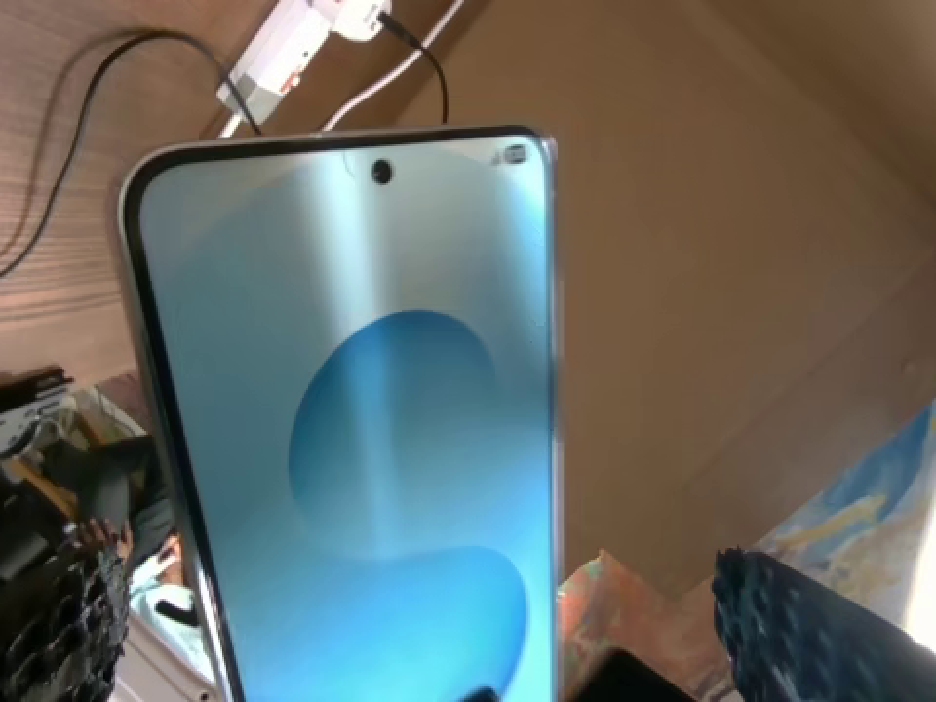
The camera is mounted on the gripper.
Input: In this picture, the phone near 344,299 is left of the gripper or right?
Output: left
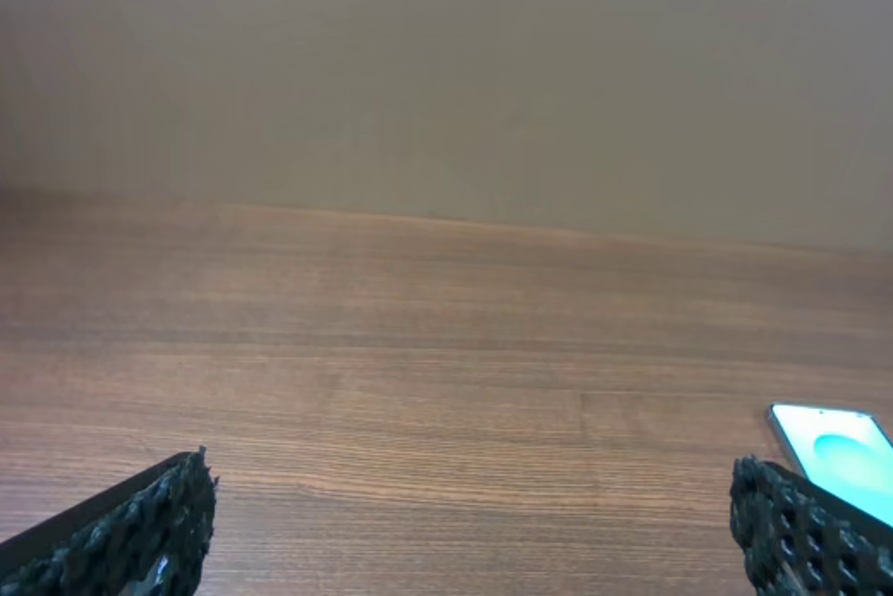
Input: In this picture, the phone is left of the gripper or right?
Output: right
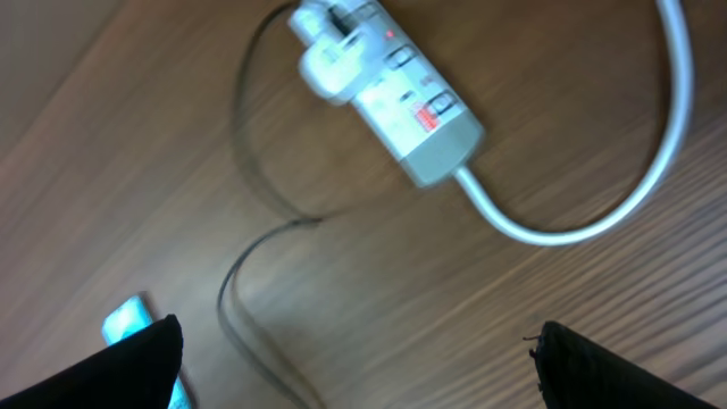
Input: In this picture, the phone is left of the gripper or right?
Output: left
